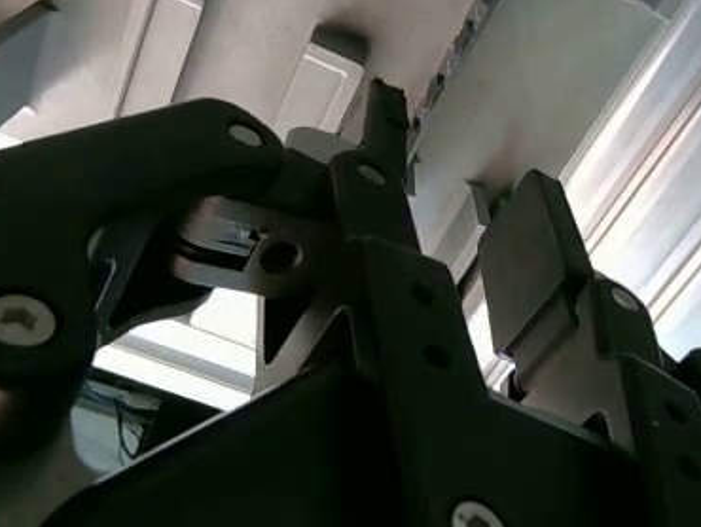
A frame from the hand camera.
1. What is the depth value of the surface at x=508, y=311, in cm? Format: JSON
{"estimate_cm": 14.0}
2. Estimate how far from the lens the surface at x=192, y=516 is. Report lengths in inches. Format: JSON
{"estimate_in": 2.6}
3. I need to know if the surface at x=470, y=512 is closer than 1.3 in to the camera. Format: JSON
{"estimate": false}
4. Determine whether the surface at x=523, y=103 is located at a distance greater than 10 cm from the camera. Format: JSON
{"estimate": true}
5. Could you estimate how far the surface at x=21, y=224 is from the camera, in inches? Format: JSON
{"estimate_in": 3.1}
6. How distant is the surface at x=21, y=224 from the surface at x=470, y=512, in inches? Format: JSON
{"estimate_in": 2.1}
